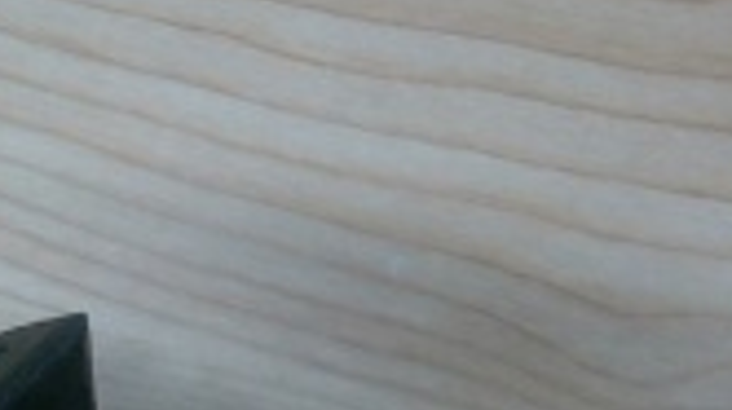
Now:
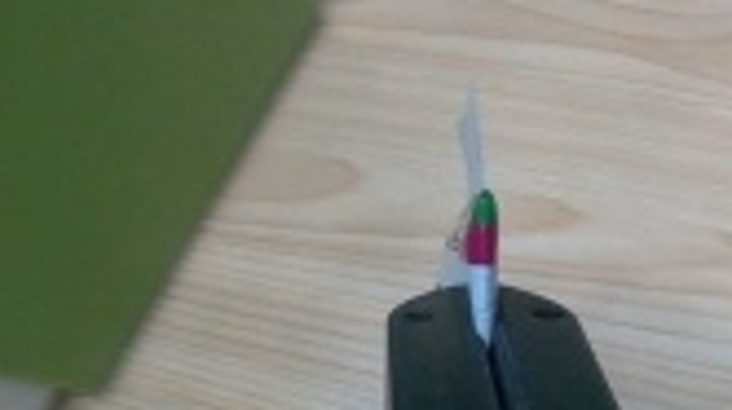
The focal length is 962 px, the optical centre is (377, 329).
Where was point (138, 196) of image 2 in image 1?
out of view
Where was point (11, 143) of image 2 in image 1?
out of view
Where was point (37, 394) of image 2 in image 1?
out of view
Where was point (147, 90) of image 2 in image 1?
out of view
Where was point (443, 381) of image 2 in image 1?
on the gripper
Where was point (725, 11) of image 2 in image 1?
out of view
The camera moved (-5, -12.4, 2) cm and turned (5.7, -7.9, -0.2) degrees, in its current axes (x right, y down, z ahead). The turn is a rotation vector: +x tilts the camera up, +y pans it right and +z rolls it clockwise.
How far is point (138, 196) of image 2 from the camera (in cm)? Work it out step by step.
Match in image 1: out of view, so can't triangulate
Estimated depth ~ 18.9 cm
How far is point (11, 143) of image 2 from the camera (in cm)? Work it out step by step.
Match in image 1: out of view, so can't triangulate
Estimated depth ~ 15.2 cm
